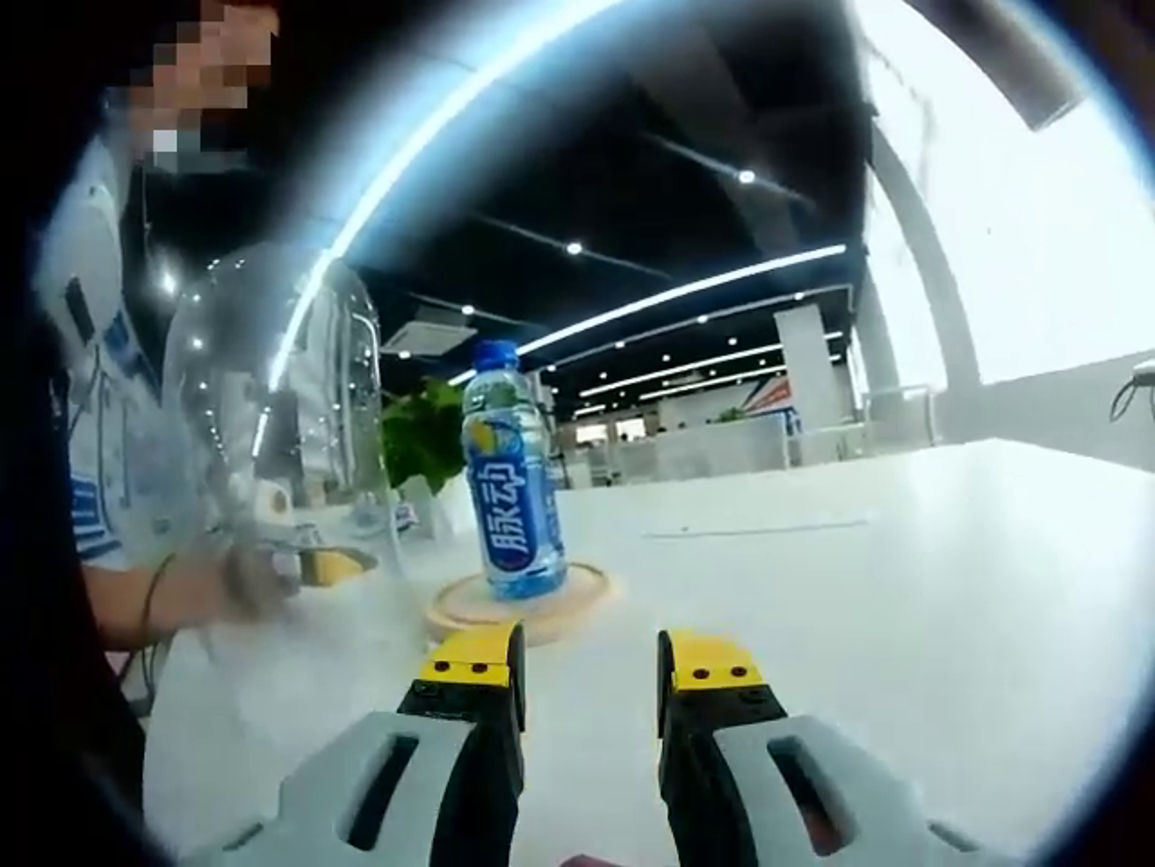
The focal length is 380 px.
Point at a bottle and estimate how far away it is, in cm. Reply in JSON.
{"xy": [502, 425], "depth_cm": 27.9}
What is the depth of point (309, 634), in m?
0.230
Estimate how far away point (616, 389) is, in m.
5.280
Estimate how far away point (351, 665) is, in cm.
18.8
